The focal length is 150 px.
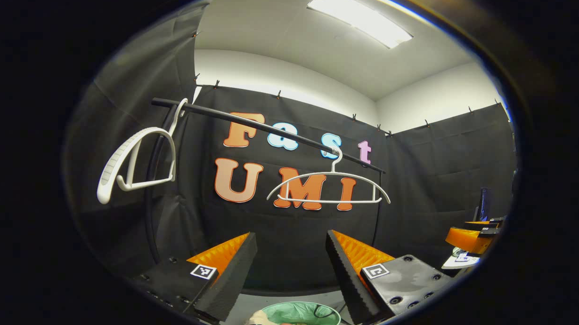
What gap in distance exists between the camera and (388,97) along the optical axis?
189.6 centimetres

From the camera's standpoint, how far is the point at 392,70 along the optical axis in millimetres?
1399

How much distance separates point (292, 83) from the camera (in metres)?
1.56

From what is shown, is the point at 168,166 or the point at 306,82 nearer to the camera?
the point at 168,166

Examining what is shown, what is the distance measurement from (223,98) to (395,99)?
240.2cm

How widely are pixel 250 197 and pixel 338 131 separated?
0.89 m

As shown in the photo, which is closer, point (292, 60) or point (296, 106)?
point (296, 106)

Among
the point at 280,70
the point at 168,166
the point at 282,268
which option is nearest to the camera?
the point at 168,166

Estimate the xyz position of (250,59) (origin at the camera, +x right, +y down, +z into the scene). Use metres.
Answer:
(-0.500, -1.494, 1.432)

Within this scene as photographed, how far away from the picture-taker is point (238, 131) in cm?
100.1

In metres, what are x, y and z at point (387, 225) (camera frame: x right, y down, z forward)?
(0.873, 0.636, 1.014)

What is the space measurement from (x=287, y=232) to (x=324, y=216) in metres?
0.29

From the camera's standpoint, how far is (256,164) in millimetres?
984

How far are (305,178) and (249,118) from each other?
64.5 cm

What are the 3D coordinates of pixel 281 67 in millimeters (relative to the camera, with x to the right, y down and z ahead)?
(-101, -1372, 1568)

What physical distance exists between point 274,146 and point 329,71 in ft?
5.54

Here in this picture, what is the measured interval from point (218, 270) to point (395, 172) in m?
1.56

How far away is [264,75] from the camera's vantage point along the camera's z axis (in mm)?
1449

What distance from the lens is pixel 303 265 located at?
91.6cm

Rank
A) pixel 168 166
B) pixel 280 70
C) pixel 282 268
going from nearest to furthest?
pixel 168 166
pixel 282 268
pixel 280 70

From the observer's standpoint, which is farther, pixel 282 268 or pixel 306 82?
pixel 306 82

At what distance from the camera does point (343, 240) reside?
0.420 feet

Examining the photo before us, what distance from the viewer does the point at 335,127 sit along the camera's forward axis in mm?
1181
